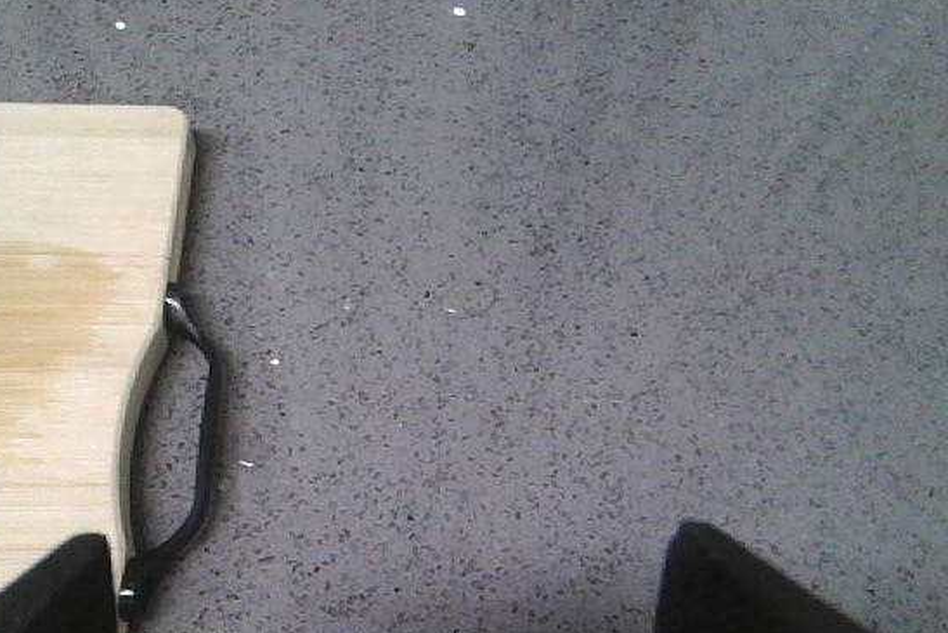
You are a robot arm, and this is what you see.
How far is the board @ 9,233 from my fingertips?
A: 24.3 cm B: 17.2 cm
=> A: 24.3 cm
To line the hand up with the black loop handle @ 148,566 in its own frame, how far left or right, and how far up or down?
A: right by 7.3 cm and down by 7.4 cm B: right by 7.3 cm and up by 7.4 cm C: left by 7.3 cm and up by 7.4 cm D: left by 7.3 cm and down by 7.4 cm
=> D: left by 7.3 cm and down by 7.4 cm
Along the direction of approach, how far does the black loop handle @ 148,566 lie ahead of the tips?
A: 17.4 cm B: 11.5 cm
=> B: 11.5 cm
